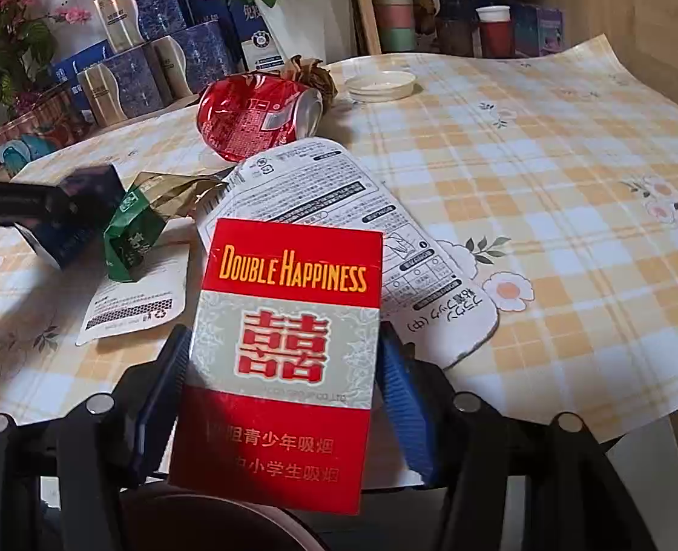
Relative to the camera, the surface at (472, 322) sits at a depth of 160 mm.
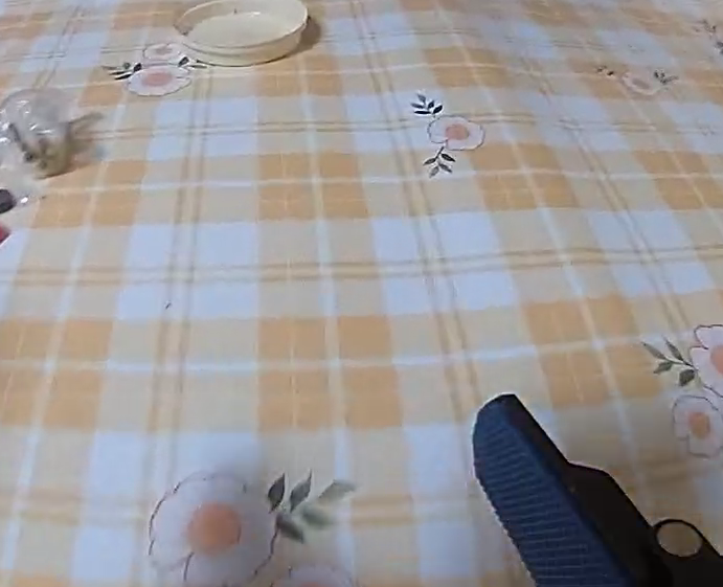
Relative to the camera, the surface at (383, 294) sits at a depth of 258 mm.
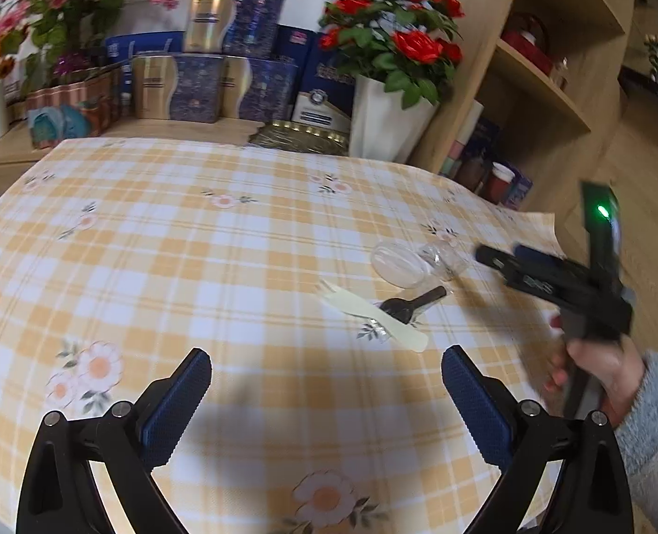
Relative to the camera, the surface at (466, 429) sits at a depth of 189 mm.
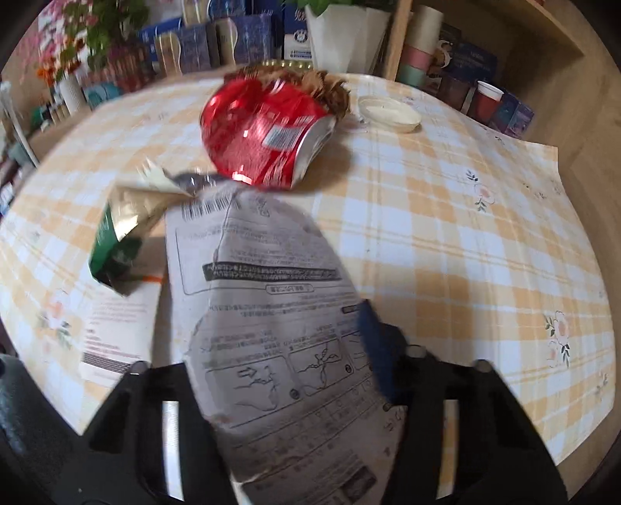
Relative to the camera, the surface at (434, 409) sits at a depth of 50 mm.
